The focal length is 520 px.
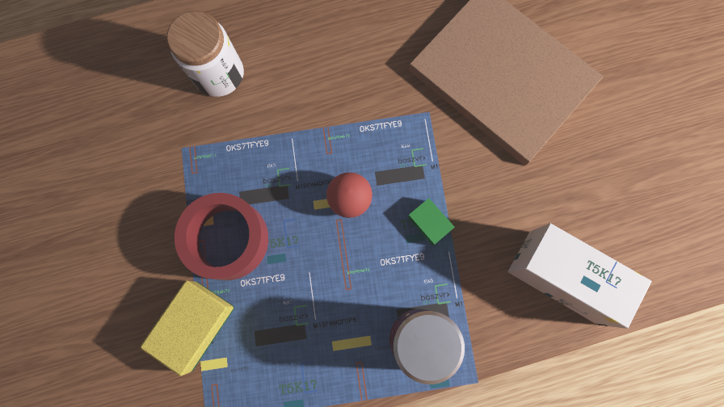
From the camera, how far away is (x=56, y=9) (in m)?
1.47

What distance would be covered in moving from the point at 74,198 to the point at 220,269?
0.23 meters

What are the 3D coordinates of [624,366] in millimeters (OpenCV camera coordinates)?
(644, 400, 1284)

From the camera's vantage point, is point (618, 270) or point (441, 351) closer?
point (441, 351)

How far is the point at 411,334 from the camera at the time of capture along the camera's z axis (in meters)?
0.54

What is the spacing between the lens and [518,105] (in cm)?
67.8

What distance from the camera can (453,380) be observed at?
63.7cm

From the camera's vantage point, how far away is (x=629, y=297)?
1.895ft

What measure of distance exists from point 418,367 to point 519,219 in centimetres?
24.8

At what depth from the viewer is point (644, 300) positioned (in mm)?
653

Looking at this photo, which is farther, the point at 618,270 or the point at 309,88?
the point at 309,88

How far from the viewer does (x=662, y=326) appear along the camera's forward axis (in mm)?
1300

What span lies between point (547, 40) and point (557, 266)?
0.31 metres

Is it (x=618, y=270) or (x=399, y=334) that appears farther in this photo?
(x=618, y=270)

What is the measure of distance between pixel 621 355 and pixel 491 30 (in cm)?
96.8

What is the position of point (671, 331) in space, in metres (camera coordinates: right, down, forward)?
(0.768, 0.318, 1.297)

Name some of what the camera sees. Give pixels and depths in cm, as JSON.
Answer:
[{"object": "box", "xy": [505, 75], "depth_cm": 68.6}, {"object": "can", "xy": [427, 346], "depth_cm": 53.9}, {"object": "sponge", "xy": [187, 328], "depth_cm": 61.3}, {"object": "ball", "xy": [349, 195], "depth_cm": 62.3}]

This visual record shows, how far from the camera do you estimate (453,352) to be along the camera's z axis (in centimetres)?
53.7
